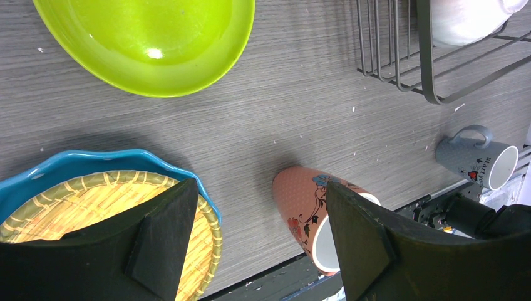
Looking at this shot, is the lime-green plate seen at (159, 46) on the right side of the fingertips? no
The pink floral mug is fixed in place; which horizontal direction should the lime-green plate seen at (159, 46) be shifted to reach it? right
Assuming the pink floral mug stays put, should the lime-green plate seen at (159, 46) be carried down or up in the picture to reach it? down
